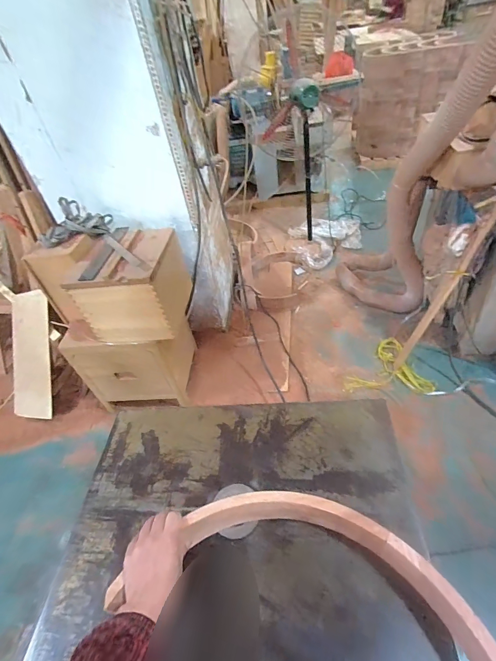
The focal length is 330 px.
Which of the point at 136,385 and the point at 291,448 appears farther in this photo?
the point at 136,385

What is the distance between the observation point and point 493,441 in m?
1.488

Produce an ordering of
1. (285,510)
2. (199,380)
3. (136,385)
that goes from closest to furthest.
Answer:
1. (285,510)
2. (136,385)
3. (199,380)

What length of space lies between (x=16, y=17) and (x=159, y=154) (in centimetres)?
61.8

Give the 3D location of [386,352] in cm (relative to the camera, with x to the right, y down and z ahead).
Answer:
(75.8, 12.2, 181.8)

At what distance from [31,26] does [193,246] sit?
0.961 m

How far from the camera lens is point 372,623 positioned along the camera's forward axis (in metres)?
0.491

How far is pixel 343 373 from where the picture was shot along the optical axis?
1.811 m

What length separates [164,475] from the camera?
27.56 inches

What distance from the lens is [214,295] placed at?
6.121 feet

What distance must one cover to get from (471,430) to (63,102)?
2.266 meters

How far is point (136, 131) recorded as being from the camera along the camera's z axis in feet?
4.688

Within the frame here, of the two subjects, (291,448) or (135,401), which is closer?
(291,448)

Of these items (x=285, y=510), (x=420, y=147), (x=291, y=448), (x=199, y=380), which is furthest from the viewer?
(x=199, y=380)

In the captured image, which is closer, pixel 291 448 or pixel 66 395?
pixel 291 448

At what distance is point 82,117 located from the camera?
137.8 cm

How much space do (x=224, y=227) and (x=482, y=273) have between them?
4.547ft

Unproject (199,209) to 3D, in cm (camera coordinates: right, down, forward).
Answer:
(-22.5, -56.7, 156.0)

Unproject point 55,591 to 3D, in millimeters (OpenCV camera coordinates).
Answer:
(-334, 454, 579)

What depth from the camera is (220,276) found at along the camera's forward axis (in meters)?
1.939

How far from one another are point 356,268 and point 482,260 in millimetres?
971

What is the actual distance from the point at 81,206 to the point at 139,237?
1.041 feet

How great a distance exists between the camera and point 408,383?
165.8 centimetres
